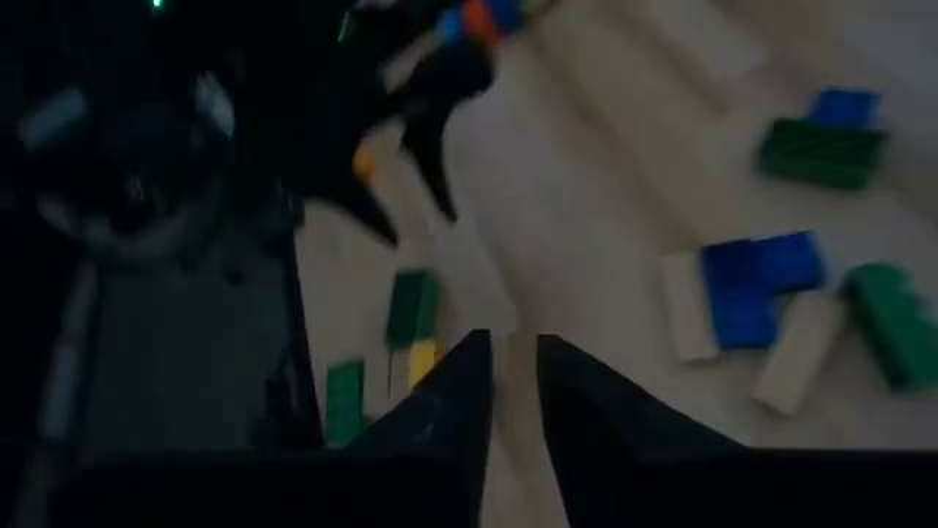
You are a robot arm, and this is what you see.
If the small yellow brick located at (425, 349) should be pushed toward the blue block located at (844, 107), do the fingers go on its left or right side in the camera image?
Left

Turned a quarter turn counterclockwise, would the blue block located at (844, 107) sit above the small yellow brick located at (425, 349) in the picture?
Yes

